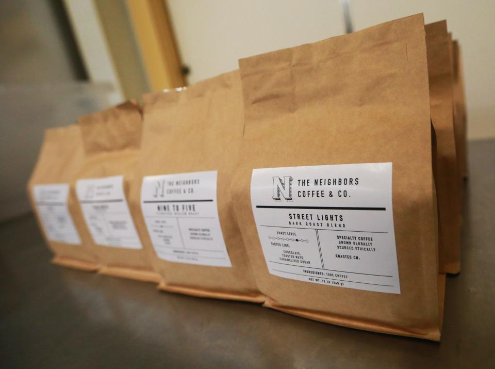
Please tell me the depth of the kraft paper coffee bag at x=343, y=182 as seen from the camera. [centimetres] Just the number.
20.3
Checking: how far is the product label on bag at x=328, y=224 from my camera right now, in centimetres? Just the number.
21.3
Seen from the camera, which is farther off, the surface at x=328, y=253 or the surface at x=249, y=105?
surface at x=249, y=105
